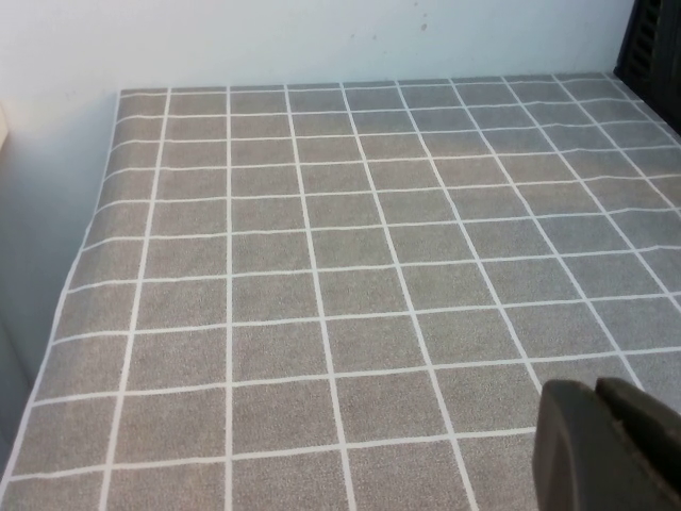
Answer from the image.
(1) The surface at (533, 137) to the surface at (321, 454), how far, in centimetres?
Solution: 31.8
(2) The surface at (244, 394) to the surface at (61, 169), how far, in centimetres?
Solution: 36.9
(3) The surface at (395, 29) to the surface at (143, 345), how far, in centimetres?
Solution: 34.7
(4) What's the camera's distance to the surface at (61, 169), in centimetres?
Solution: 57.3
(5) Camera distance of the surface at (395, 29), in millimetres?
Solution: 533
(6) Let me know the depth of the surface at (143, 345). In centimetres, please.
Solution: 32.2
